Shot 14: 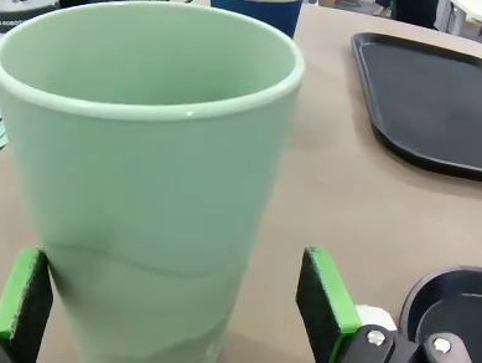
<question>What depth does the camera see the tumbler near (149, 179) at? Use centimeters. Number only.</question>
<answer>8.8</answer>
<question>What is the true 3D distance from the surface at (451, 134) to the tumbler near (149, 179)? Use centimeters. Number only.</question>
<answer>42.0</answer>
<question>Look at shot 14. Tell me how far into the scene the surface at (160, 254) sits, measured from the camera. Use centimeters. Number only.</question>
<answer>10.7</answer>
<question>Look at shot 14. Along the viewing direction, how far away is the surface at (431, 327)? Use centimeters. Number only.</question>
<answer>23.9</answer>
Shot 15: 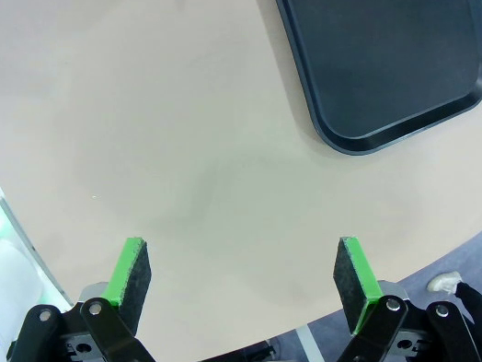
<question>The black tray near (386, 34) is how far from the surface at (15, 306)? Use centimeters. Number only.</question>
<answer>58.8</answer>
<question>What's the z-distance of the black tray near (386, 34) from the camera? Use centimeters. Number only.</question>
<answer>29.1</answer>
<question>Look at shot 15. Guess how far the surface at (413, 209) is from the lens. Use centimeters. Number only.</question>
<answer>38.6</answer>
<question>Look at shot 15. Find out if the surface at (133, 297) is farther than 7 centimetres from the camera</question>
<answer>Yes.</answer>
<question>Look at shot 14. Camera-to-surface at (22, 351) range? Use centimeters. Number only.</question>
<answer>9.6</answer>
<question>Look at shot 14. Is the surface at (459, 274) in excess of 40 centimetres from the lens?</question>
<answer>No.</answer>
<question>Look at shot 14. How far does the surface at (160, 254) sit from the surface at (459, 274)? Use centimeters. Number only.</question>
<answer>22.5</answer>
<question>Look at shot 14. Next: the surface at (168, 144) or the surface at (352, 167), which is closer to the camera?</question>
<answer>surface at (168, 144)</answer>
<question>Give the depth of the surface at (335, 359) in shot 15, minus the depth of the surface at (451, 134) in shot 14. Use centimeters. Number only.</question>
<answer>140.9</answer>
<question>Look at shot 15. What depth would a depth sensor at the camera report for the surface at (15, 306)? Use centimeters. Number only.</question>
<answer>38.2</answer>
